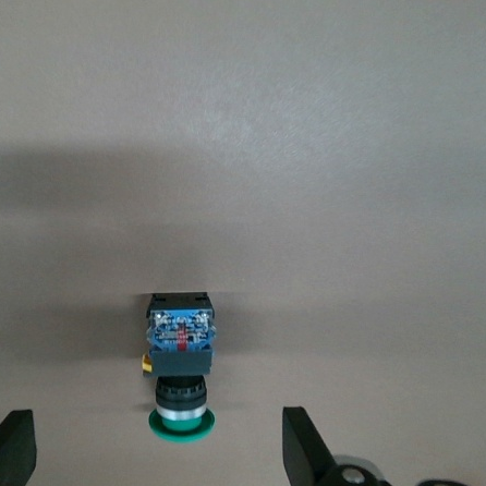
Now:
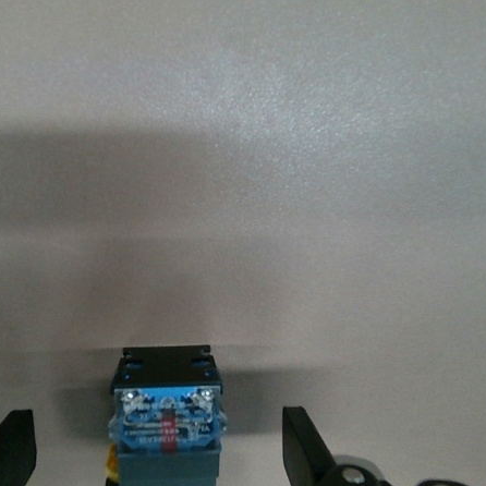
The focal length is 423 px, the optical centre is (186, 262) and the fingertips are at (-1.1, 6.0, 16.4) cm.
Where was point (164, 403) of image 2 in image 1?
[179, 319]
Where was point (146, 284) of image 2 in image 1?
[166, 252]
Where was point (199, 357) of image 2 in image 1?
[200, 297]
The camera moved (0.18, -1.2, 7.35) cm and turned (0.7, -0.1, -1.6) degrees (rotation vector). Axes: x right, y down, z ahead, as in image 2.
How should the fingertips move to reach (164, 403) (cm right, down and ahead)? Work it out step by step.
In image 1: (179, 319)
Lens distortion: small
Corrected for the turn = (179, 319) rotated by (-0.7, 0.1, 1.6) degrees = (178, 324)
Parallax in y = 324 - 403 = -79 px
Pixels from centre = 324 - 262 = 62 px
Depth = (focal length * move down - pixels from centre * move ahead) / parallax = (423 * (-1.2) - 62 * 7.35) / (-79) = (-507.6 - 455.7) / (-79) = -963.3 / (-79) = 12.2 cm
Right of the camera = (x - centre x) * depth / focal length = (164 - 186) * 12.2 / 423 = -0.6 cm
Down from the camera = (y - centre y) * depth / focal length = (403 - 262) * 12.2 / 423 = 4.1 cm
From the fingertips = (right, down, depth) - fingertips = (-0.6, 4.1, 12.2) - (-1.1, 6.0, 16.4) = (0.5, -1.9, -4.2) cm
Is that point where the fingertips would close? no
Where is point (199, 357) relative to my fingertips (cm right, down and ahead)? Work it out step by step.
In image 1: (200, 297)
Lens distortion: small
Corrected for the turn = (200, 297) rotated by (-0.7, 0.1, 1.6) degrees = (200, 303)
Parallax in y = 303 - 357 = -54 px
Pixels from centre = 303 - 262 = 41 px
Depth = (focal length * move down - pixels from centre * move ahead) / parallax = (423 * (-1.2) - 41 * 7.35) / (-54) = (-507.6 - 301.35) / (-54) = -808.95 / (-54) = 15.0 cm
Right of the camera = (x - centre x) * depth / focal length = (199 - 186) * 15.0 / 423 = 0.5 cm
Down from the camera = (y - centre y) * depth / focal length = (357 - 262) * 15.0 / 423 = 3.4 cm
From the fingertips = (right, down, depth) - fingertips = (0.5, 3.4, 15.0) - (-1.1, 6.0, 16.4) = (1.6, -2.6, -1.4) cm
Is that point where the fingertips would close? no
